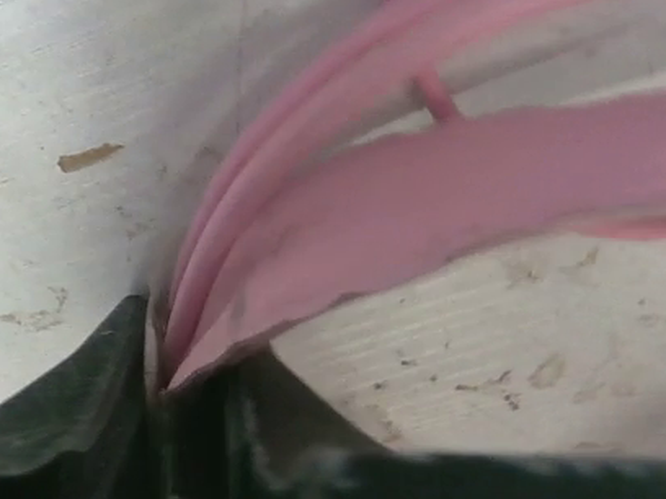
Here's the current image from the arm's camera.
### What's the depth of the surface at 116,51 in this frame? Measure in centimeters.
It's about 11.3 centimeters away.

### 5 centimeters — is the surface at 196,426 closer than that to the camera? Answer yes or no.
No

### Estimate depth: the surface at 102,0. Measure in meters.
I'd say 0.108 meters.

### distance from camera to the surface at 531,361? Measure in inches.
I'd estimate 6.6 inches.

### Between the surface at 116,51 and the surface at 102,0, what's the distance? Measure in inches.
About 0.3 inches, straight-line.

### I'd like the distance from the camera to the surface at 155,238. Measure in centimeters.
The depth is 13.5 centimeters.

